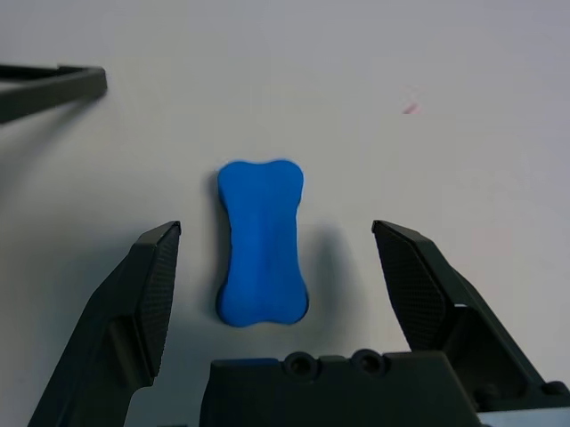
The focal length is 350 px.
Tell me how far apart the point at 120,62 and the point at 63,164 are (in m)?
0.061

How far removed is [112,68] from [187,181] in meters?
0.074

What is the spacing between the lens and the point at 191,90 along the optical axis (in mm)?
183

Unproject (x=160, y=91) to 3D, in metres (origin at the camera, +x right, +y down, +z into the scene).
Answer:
(-0.062, -0.063, 0.181)

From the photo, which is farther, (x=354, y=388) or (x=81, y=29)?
(x=81, y=29)

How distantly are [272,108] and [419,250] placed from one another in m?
0.115

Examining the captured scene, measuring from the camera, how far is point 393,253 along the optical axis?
119 millimetres

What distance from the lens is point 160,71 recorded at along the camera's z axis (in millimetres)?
183

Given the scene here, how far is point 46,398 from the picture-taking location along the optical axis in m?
0.064

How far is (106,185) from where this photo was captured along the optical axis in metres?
0.166

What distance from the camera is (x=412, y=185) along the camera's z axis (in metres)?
0.183

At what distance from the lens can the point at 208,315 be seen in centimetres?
15.8

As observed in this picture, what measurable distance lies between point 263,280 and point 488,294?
0.114 m

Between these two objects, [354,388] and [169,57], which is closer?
[354,388]

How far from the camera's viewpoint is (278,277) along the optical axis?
0.154 metres

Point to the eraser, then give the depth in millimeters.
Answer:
(263, 243), 157 millimeters

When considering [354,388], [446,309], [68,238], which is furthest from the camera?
[68,238]

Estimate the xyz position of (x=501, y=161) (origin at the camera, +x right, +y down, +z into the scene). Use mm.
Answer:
(123, -29, 192)
